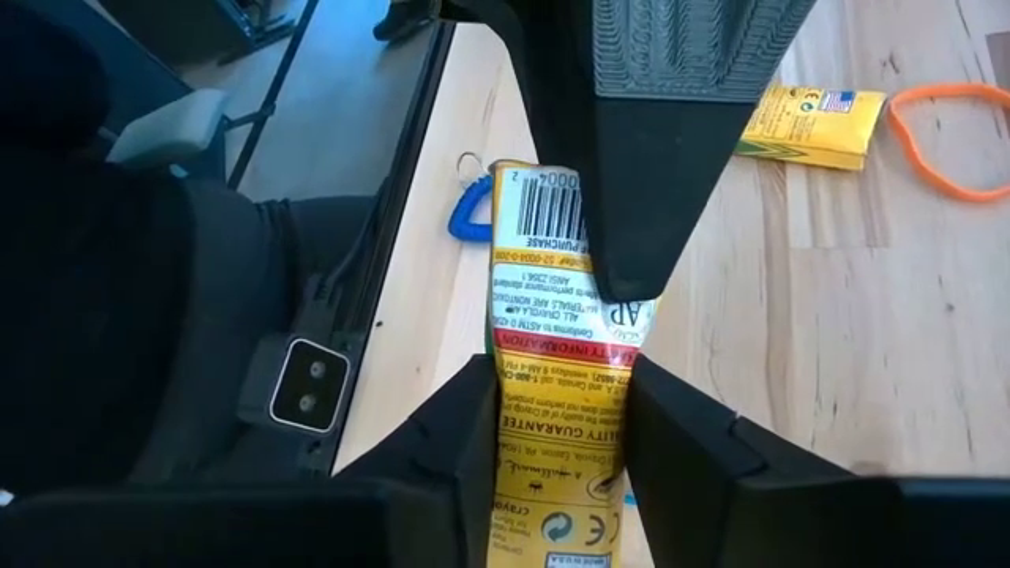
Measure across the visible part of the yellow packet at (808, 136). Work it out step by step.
Physical span ~ 3.8 cm
Edge pixels: (805, 164), (815, 88)
Span in the image = sqrt((815 - 805)**2 + (164 - 88)**2) = 77 px
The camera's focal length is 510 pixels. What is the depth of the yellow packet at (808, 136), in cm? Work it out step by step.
Distance = focal length * physical span / span in the image = 510 * 3.8 / 77 = 25.2 cm
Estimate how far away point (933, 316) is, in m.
0.207
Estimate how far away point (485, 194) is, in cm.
31.7
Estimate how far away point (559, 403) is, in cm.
9.3
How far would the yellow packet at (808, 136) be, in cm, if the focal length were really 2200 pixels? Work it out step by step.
Distance = focal length * physical span / span in the image = 2200 * 3.8 / 77 = 108.6 cm
